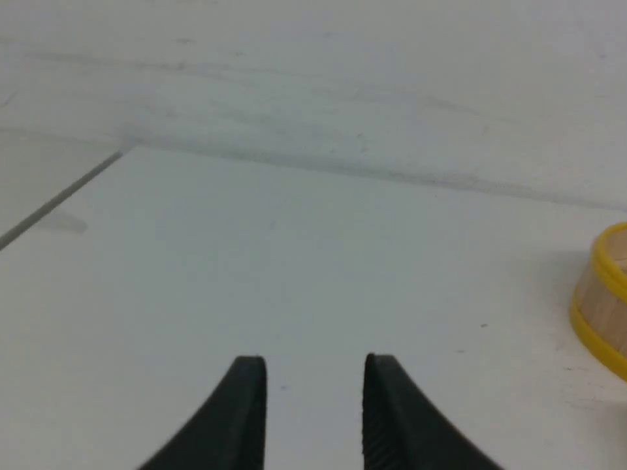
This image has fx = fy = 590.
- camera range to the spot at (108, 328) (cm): 44.0
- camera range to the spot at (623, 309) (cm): 46.2
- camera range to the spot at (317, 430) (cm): 37.0
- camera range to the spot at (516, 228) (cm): 71.4
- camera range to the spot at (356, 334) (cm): 47.1
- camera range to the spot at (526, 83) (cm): 76.8
